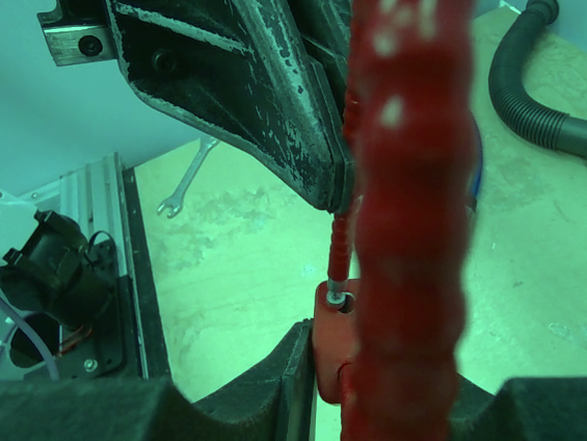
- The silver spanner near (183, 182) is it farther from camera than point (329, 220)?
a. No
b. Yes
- b
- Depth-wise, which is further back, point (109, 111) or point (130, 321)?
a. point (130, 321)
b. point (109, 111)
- b
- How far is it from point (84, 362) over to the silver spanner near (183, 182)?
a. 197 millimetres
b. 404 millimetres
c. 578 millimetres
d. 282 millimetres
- d
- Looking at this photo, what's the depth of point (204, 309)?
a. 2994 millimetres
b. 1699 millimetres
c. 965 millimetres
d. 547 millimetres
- d
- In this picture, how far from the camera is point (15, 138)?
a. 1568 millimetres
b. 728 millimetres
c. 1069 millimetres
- b
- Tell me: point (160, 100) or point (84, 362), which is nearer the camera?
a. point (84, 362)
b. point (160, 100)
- b
